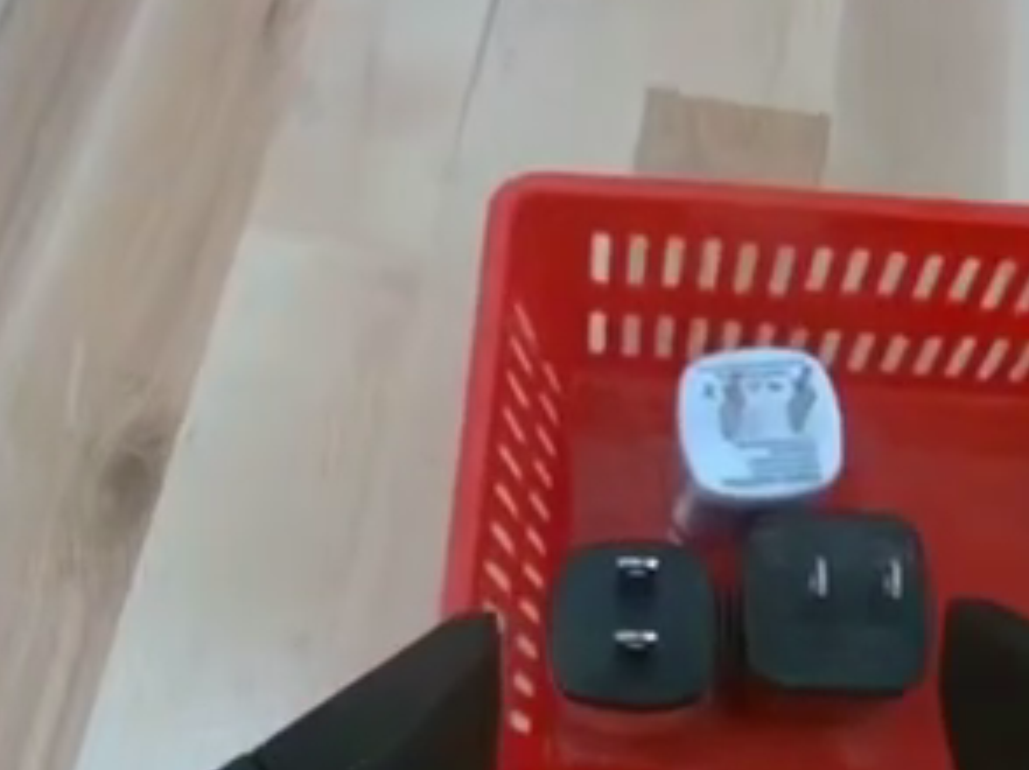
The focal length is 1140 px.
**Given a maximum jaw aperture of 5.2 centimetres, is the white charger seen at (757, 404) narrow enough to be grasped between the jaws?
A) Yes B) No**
A) Yes

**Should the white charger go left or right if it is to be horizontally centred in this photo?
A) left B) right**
A) left

